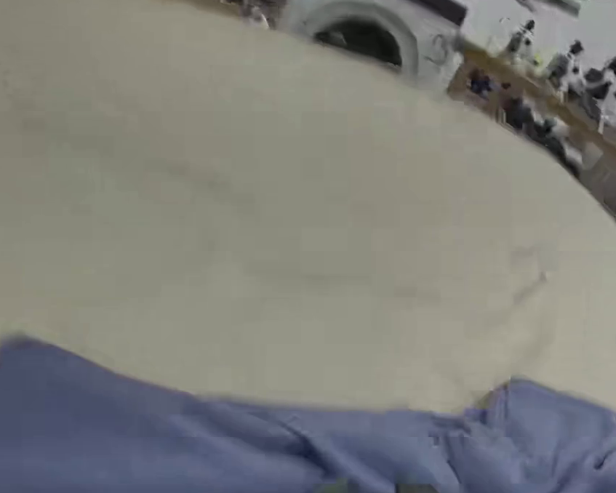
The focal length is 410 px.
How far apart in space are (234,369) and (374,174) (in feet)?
0.96

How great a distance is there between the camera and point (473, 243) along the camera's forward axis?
404mm

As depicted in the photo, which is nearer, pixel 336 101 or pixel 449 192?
pixel 449 192

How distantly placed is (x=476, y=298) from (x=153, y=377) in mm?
264

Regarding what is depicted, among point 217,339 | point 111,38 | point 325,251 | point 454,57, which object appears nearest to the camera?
point 217,339

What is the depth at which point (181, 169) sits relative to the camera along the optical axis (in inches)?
12.05

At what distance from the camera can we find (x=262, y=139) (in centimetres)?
39.4

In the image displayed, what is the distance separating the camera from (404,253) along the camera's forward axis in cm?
33.6

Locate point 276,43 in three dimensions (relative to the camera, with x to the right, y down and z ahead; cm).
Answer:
(-7.2, -39.9, 76.3)

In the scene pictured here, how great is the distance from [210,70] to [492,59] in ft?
3.99

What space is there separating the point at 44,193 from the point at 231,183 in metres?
0.14

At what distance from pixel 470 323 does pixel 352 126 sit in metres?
0.32

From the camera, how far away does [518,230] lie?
0.49 meters

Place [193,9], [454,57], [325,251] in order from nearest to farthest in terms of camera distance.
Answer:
[325,251] → [193,9] → [454,57]

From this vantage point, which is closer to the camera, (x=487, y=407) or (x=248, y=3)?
(x=487, y=407)

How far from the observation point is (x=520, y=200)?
604mm

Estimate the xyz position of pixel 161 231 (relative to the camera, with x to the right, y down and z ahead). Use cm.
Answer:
(-9.1, -1.1, 25.0)

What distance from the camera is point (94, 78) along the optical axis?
37.5 cm

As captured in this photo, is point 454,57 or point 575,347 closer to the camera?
point 575,347

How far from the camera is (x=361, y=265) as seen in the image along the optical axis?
30.2 cm

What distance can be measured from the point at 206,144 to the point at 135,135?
6.1 centimetres

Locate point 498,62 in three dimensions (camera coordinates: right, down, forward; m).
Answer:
(0.663, -0.693, 1.320)

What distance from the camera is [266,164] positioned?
0.36m
